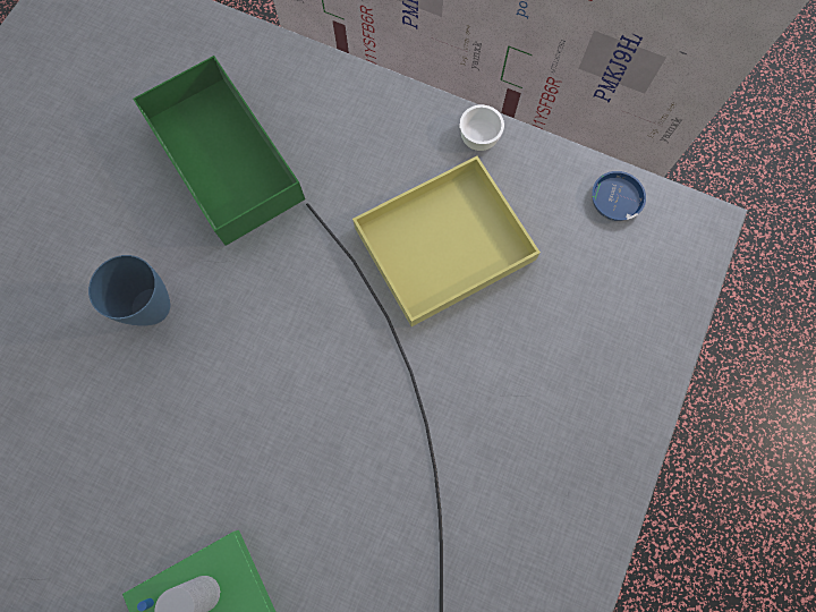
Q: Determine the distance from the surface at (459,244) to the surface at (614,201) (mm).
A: 166
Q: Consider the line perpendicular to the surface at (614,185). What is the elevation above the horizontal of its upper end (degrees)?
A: 90
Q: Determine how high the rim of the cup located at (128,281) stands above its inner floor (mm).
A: 63
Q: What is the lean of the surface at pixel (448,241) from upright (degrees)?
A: 90
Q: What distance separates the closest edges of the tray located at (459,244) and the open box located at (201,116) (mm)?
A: 59
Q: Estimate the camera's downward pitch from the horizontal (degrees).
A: 74
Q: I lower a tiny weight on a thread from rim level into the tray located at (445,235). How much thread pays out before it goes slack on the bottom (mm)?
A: 19
